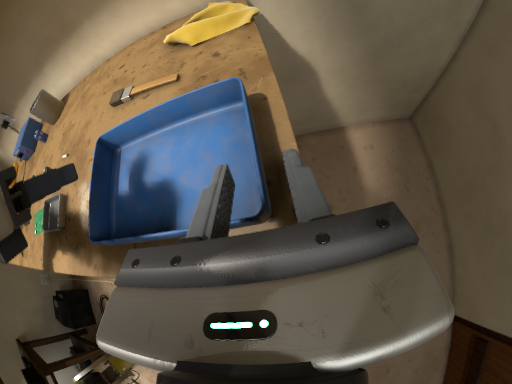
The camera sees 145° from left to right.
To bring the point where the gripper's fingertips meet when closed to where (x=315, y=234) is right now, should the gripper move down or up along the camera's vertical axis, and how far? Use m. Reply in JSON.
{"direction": "down", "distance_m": 0.031}

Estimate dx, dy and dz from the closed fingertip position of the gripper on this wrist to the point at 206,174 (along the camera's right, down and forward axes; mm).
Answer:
(-55, -1, 64)

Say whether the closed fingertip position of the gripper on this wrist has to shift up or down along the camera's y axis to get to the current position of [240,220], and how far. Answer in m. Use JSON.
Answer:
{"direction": "down", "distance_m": 0.040}

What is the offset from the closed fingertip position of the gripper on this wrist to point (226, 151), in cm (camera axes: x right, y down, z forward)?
(-3.4, -2.7, 6.6)

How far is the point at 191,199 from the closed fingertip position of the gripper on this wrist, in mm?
97

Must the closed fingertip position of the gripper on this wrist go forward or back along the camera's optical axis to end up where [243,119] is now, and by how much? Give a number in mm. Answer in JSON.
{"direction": "forward", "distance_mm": 71}

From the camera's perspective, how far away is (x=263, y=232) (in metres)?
0.067

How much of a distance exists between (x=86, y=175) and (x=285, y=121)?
13.44 inches

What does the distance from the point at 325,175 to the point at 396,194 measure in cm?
40.1

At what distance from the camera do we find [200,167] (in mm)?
219

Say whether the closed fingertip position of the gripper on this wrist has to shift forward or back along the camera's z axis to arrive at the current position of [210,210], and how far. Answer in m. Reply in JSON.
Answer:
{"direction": "back", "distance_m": 0.045}

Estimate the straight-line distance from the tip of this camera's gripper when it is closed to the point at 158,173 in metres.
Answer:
0.145

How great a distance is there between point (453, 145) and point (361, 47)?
0.665 m

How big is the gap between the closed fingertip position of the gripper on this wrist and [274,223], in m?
0.066

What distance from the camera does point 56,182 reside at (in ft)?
0.436

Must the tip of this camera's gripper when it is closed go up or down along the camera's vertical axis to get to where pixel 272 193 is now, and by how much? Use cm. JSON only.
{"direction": "down", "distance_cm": 1.9}

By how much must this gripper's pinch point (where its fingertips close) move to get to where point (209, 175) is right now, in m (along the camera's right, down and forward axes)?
(-0.052, 0.000, 0.063)

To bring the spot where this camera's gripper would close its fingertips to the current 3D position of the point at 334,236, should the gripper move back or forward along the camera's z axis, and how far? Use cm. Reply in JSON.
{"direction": "back", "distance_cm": 9.4}

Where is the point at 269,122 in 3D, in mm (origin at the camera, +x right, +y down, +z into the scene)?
(15, -78, 219)

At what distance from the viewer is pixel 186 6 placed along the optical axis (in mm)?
315
